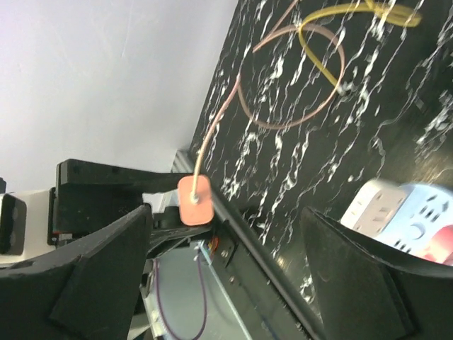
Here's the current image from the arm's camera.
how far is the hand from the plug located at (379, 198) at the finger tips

0.196 metres.

